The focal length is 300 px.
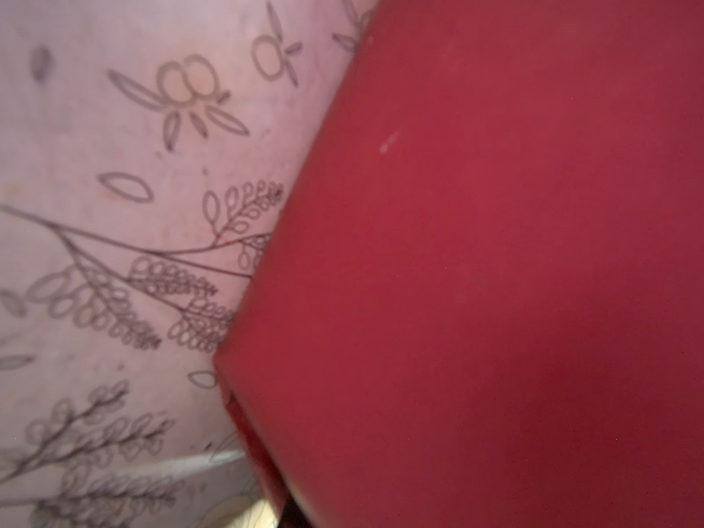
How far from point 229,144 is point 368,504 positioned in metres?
0.059

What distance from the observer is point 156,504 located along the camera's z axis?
5.7cm

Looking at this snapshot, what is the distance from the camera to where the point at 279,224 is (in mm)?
60

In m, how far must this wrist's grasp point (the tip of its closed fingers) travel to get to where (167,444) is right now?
0.050

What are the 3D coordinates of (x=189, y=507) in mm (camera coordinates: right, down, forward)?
(-38, 54, 64)

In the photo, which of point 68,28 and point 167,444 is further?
point 167,444

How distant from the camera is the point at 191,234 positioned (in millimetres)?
49

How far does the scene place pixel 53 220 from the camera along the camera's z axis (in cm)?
3.6

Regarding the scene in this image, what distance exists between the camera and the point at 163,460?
56 millimetres

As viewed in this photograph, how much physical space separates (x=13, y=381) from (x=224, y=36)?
0.184ft

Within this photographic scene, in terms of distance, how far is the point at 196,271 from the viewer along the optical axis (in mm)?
51

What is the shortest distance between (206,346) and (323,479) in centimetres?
3.2

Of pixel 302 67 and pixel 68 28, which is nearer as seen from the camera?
pixel 68 28

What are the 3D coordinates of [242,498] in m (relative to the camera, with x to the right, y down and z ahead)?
(-0.030, 0.060, 0.076)

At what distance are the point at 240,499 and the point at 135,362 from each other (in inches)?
2.09

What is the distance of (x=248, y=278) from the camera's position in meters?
0.060

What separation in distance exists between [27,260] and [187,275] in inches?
0.80

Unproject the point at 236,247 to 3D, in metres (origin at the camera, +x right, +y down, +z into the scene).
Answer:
(-0.023, -0.003, 0.056)

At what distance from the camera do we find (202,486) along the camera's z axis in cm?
6.5

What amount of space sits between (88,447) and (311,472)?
38 millimetres

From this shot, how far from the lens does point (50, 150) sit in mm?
34

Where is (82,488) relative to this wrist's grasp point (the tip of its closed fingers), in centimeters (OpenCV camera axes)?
(-3.8, -1.8, -4.6)
